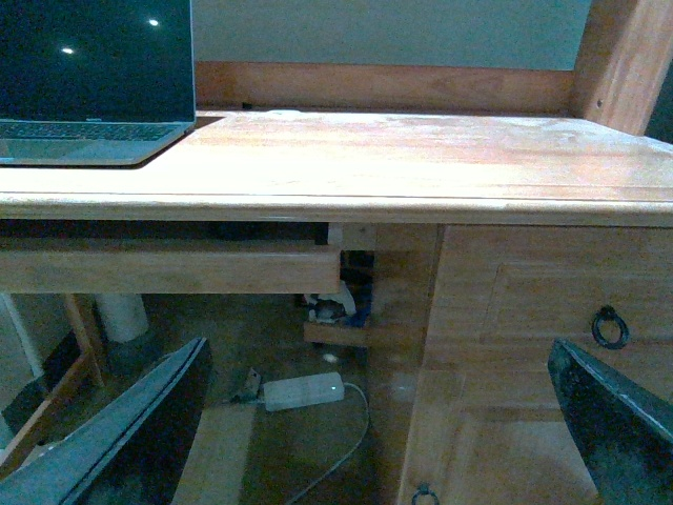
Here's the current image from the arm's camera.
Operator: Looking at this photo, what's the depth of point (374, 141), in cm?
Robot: Somewhere near 55 centimetres.
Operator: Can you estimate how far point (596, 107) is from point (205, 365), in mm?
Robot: About 814 millimetres.
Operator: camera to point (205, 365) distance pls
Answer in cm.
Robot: Somewhere near 10 centimetres.
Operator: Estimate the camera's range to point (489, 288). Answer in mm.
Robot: Roughly 414 millimetres.
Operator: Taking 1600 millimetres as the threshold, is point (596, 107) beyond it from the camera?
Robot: no
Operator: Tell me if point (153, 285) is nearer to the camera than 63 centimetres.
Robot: yes
